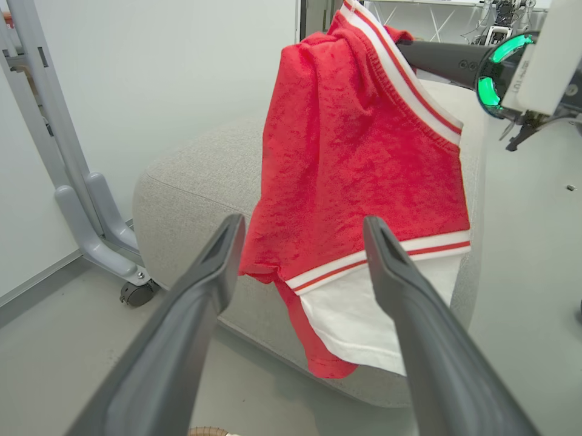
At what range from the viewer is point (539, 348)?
0.609 m

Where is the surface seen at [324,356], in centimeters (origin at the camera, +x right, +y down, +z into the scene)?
(3.5, 14.3, 30.7)

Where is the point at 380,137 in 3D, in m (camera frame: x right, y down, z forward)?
(0.069, -0.062, 0.224)

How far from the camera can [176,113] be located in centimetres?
81.7

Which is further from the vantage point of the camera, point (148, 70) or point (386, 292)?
point (148, 70)

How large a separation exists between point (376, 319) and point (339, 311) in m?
0.035

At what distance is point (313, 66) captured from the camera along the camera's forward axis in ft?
0.700

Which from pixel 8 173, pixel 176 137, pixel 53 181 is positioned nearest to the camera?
pixel 8 173

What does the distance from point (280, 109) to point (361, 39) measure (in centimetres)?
7.6

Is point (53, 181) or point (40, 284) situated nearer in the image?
point (53, 181)

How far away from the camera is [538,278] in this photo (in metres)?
0.771

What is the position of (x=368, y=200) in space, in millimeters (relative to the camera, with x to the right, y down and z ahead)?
(64, -14, 238)

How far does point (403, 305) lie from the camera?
76 millimetres

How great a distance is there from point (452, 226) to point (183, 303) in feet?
0.699

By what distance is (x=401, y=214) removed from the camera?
0.234 meters

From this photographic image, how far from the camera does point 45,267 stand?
0.636 metres

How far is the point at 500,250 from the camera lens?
863 millimetres

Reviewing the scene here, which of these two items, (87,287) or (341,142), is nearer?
(341,142)

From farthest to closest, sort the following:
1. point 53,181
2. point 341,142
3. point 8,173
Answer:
point 53,181, point 8,173, point 341,142

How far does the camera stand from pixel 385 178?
9.08 inches

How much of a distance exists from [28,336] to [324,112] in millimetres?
740

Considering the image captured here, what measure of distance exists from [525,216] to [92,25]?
4.444ft

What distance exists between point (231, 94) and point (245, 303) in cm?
78.7
